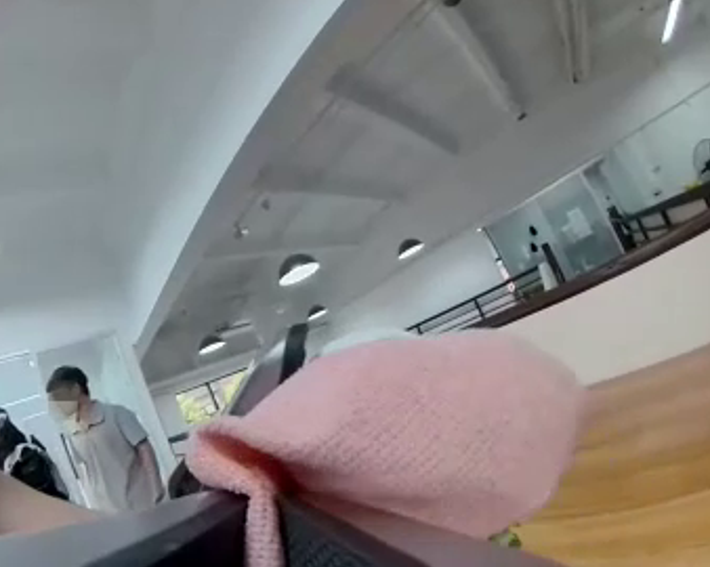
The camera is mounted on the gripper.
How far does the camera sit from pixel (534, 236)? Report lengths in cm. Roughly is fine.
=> 559 centimeters
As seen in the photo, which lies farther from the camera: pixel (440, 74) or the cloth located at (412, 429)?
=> Pixel (440, 74)
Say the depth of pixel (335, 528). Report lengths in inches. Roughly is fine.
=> 3 inches
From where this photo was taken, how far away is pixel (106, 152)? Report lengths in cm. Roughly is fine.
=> 230 centimeters
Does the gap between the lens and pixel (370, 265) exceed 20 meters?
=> No
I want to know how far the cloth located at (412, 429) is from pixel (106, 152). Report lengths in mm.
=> 3417 millimeters
